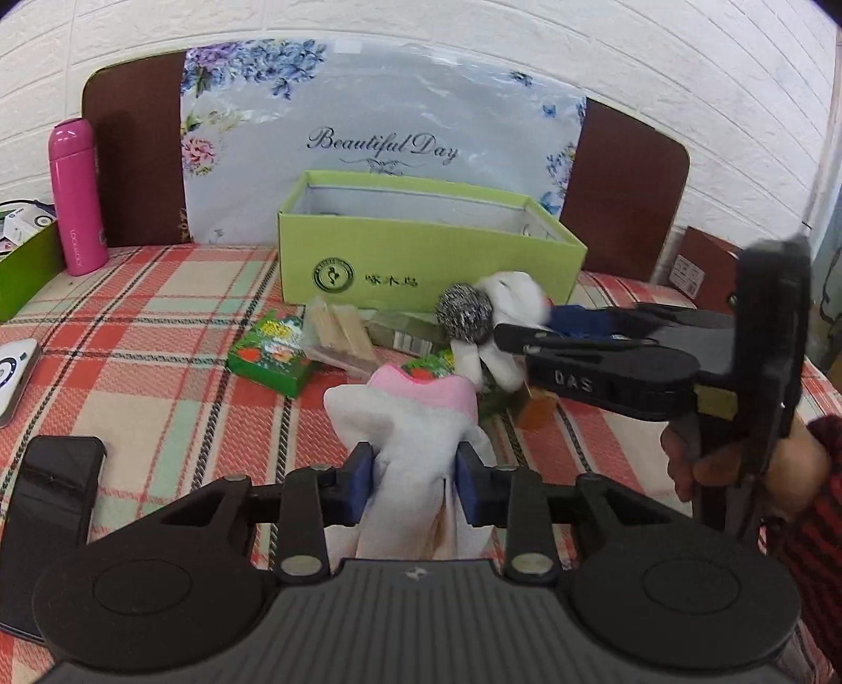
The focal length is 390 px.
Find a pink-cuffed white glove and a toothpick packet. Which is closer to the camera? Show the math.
Pink-cuffed white glove: pixel (416, 421), depth ≈ 14.3 cm
Toothpick packet: pixel (340, 332), depth ≈ 28.4 cm
Compare the depths: 14.3 < 28.4
Closer: pink-cuffed white glove
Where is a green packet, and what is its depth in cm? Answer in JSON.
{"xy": [271, 358], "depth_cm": 26.1}
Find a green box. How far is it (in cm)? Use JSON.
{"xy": [421, 258], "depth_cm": 32.7}
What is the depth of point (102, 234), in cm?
36.0
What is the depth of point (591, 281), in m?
0.485
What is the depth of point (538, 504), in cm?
8.1
